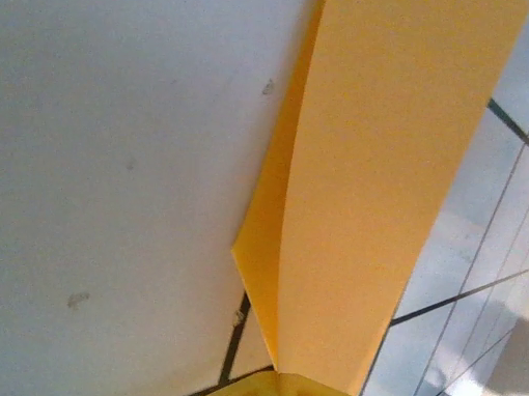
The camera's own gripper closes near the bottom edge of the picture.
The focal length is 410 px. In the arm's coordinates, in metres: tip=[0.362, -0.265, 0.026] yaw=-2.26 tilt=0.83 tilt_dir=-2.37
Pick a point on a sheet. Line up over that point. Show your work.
Sheet: at (384, 179)
Where the gripper would land: (229, 359)
Gap right in the image ≈ 0.062 m
Gap up in the image ≈ 0.030 m
Image right, in the arm's axes = (cos(yaw), sin(yaw)) = (cos(-2.26), sin(-2.26)) = (-0.636, -0.772)
Image up, in the arm's axes = (-sin(yaw), cos(yaw)) = (0.772, -0.636)
Move = gap right × image right + gap up × image up = 0.062 × (-0.636, -0.772) + 0.030 × (0.772, -0.636) = (-0.016, -0.067) m
Target = tip + move = (0.362, -0.265) + (-0.016, -0.067) = (0.346, -0.332) m
Distance to move = √((-0.016)² + (-0.067)²) = 0.069 m
Lined up already (within 0.02 m)? 0.069 ≥ 0.02, so no
